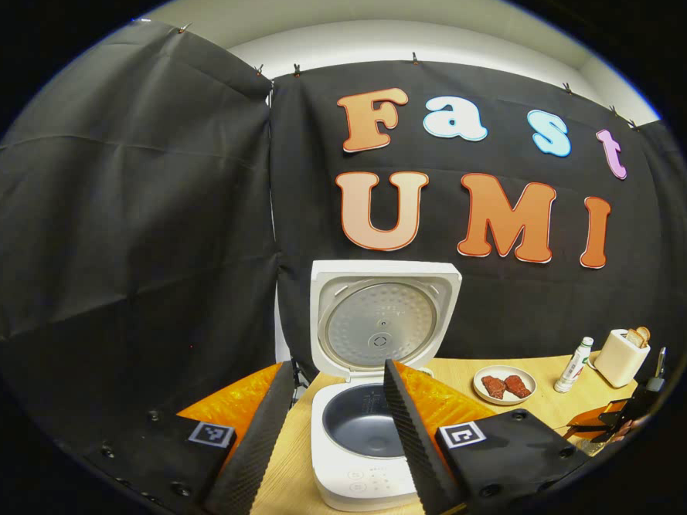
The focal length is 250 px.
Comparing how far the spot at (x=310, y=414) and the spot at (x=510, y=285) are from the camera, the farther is the spot at (x=510, y=285).
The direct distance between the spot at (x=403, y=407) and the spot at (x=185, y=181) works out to 0.744 metres.
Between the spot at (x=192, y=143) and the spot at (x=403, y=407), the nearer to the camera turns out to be the spot at (x=403, y=407).
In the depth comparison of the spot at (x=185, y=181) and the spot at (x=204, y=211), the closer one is the spot at (x=185, y=181).
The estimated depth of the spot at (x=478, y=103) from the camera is 0.681 metres.
